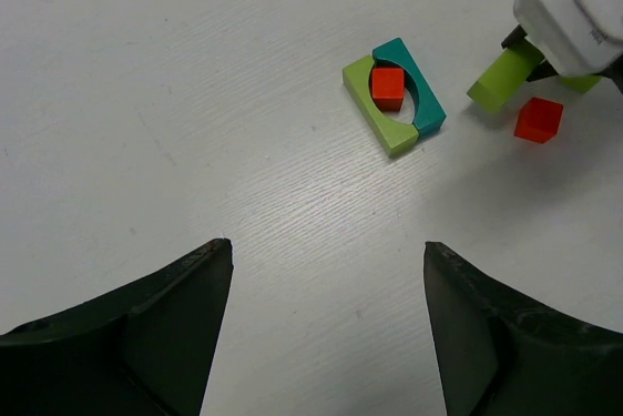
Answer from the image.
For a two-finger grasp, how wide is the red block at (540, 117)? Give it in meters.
0.030
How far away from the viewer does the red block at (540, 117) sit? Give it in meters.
0.326
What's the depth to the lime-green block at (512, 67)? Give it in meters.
0.303
